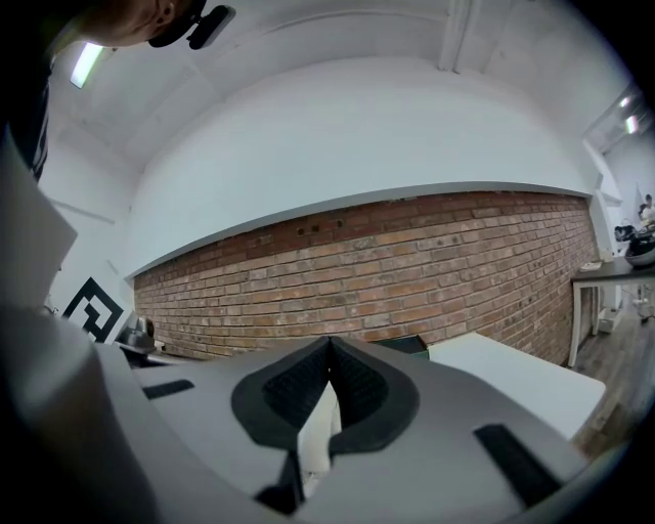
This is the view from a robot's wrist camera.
Taking 200cm as the threshold, is point 286,215 beyond it from the camera? -> no
Camera distance of point 354,132? Roughly is fine. Tell me briefly. -> About 64cm.
For this image, determine the depth of point 290,295. Roughly is fine. Answer in a sentence. -> The camera is 72cm from point 290,295.
What's the distance from my viewpoint to point 376,200? Roughly is fine. Tell me briefly. -> About 65cm.
Estimate the real-world distance between point 376,200 and point 186,285. Roughly is fine. Tell me briefly. -> Just about 132cm.
